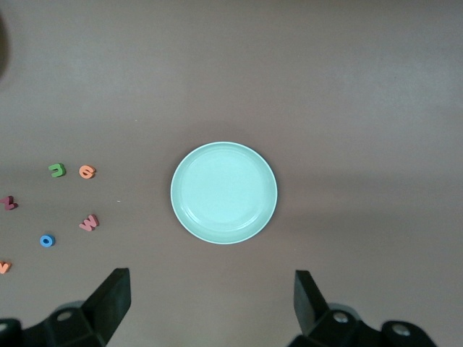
### Before the grasp: does the blue plate fit within a 0.12 metres grip aperture?
Options: No | Yes
No

### Can you tell how far the blue plate is from the camera?
Options: 0.540 metres | 1.066 metres | 0.759 metres
0.540 metres

